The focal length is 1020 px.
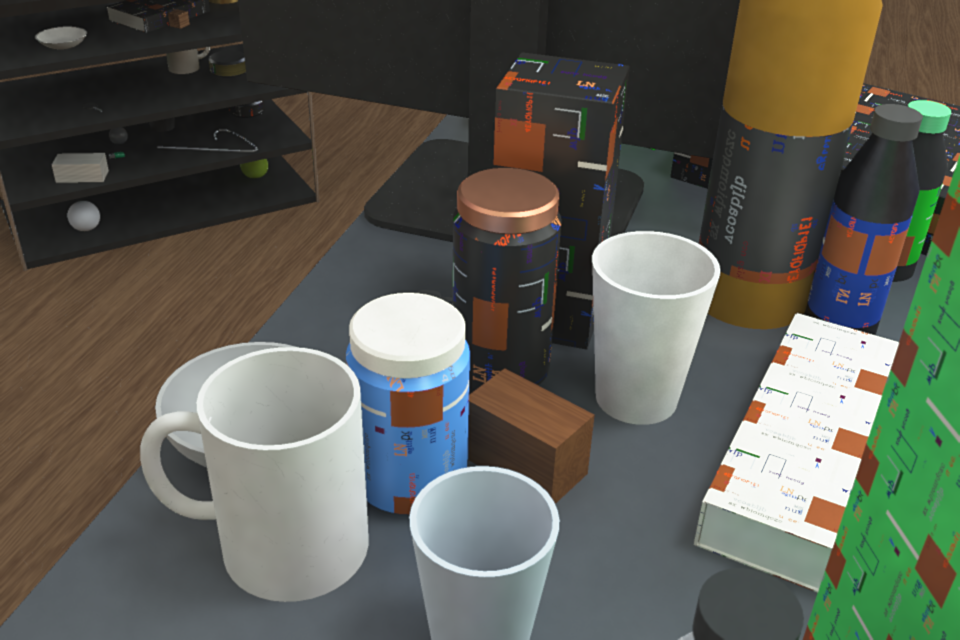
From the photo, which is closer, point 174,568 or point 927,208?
point 174,568

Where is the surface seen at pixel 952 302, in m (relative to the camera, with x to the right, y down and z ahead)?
(0.153, -0.006, 0.329)

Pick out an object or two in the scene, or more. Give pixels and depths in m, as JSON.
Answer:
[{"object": "bottle", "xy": [868, 224], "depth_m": 0.685}, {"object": "cup", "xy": [648, 325], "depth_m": 0.606}]

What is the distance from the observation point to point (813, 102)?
0.651m

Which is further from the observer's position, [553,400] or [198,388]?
[198,388]

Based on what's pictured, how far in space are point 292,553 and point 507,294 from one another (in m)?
0.208

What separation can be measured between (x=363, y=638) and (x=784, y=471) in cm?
25.2

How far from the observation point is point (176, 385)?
63.5cm

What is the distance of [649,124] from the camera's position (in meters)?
0.816

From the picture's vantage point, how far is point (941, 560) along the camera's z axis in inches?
13.61

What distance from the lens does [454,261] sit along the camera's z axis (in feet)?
2.110

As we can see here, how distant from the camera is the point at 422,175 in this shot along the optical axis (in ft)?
3.024

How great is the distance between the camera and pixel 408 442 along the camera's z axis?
55.2cm

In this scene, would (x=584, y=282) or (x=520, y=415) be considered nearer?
(x=520, y=415)

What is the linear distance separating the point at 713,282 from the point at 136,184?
1.820 meters

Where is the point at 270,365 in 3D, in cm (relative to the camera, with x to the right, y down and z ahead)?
(-11.2, 2.4, 54.3)

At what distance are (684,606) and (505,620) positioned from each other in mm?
124

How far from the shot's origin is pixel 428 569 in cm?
45.6
